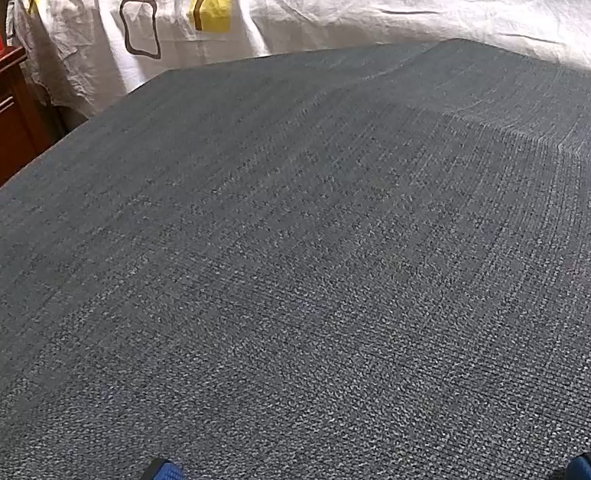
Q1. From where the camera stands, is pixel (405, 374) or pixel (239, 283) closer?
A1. pixel (405, 374)

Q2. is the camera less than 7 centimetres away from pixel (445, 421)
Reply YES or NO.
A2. NO

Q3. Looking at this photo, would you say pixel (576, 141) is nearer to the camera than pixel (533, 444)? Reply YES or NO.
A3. NO

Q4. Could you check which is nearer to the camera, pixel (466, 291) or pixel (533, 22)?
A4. pixel (466, 291)

